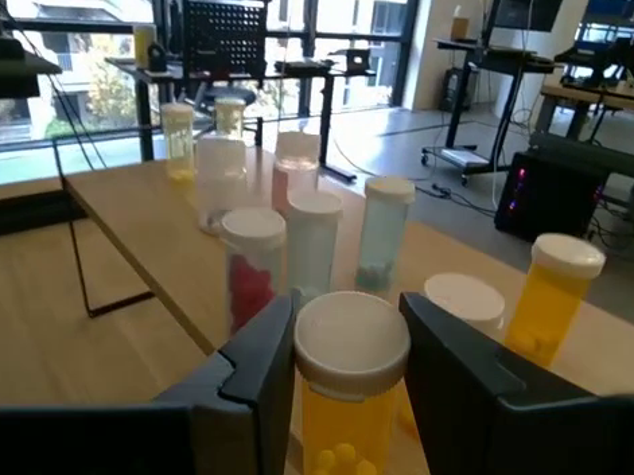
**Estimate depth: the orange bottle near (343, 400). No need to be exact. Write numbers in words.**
Nine centimetres.

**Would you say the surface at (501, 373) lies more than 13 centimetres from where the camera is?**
No.

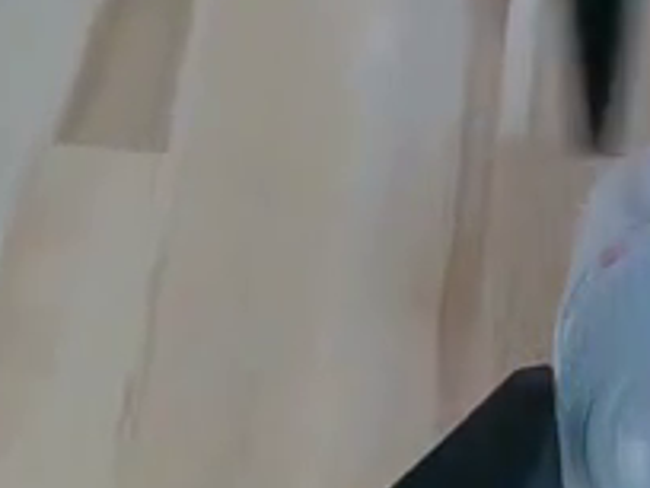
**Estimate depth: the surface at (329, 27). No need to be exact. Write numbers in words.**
Thirty-two centimetres.

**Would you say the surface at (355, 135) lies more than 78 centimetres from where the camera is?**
No.

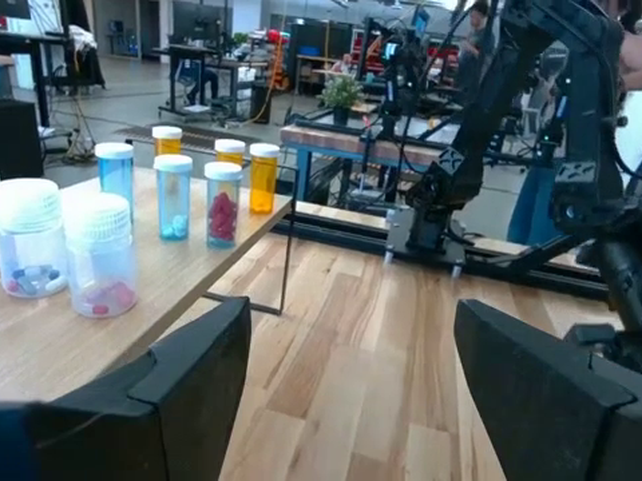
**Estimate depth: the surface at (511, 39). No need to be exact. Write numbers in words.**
Fifty-three centimetres.

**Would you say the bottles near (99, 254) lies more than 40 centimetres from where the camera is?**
No.

